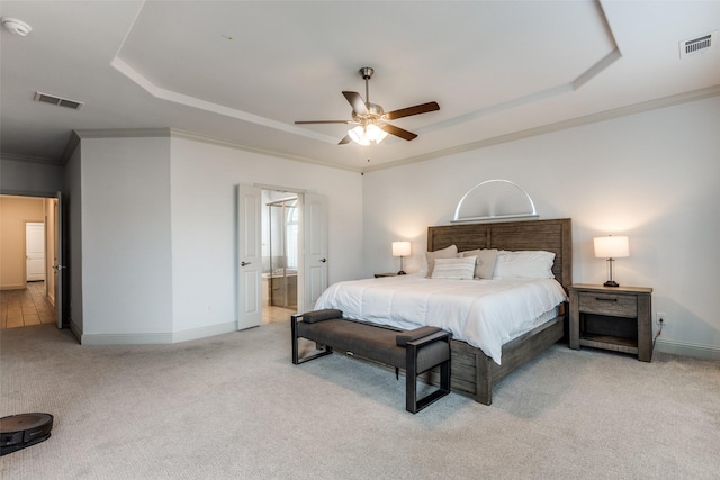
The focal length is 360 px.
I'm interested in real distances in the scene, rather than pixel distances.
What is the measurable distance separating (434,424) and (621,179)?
142 inches

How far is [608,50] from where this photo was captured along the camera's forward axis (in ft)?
9.68

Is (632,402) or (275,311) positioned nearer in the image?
(632,402)

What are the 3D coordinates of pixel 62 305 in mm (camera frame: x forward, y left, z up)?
(5461, 4574, -1003)

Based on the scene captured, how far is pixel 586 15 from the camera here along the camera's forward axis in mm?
2504

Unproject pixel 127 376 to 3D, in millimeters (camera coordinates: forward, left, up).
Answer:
(3357, 2195, -1286)

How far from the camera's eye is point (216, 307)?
194 inches

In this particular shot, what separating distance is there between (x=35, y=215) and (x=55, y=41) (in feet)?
33.8

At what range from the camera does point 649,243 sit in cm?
391

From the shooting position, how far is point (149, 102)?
12.2ft

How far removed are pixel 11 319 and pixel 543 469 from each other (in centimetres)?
800

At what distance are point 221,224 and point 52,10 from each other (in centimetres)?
305

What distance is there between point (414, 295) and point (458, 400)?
93 cm

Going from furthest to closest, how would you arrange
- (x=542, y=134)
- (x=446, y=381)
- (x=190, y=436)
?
(x=542, y=134) → (x=446, y=381) → (x=190, y=436)

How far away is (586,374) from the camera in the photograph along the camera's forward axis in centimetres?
323

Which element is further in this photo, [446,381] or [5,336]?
[5,336]

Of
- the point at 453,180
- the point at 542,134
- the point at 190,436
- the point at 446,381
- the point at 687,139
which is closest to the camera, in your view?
the point at 190,436

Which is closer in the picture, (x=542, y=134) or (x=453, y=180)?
(x=542, y=134)

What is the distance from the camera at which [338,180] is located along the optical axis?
6648mm

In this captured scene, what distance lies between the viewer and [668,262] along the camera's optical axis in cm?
380

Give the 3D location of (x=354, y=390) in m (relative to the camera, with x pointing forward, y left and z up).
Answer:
(2.95, 0.04, -1.25)

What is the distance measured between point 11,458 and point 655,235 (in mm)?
5707

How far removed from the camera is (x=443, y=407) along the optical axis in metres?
2.62
